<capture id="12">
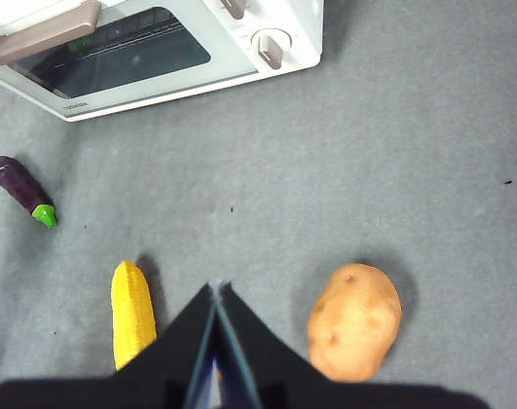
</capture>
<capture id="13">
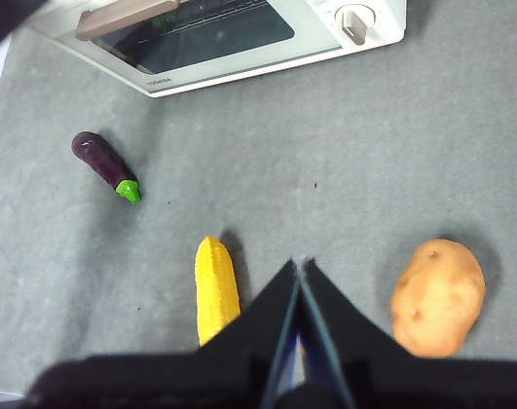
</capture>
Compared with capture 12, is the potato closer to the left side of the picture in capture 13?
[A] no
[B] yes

[A]

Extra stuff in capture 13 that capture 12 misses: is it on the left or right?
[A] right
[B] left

[B]

